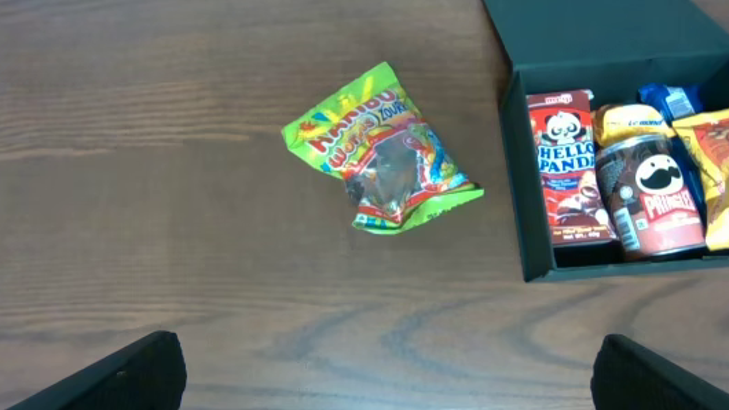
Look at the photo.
1. Depth reading at the surface at (436,208)?
43.2 cm.
2. Camera-wise, the surface at (55,229) or the surface at (706,55), which is closer?
The surface at (706,55).
3. Distance, the surface at (436,208) to the surface at (30,233)?
42.8 cm.
4. Could you tell me how far apart the surface at (340,186) and the surface at (55,229) really are?
30.7 cm.
5. How long would a straight line from the surface at (373,299) to the surface at (238,330) be?
13.2 cm.
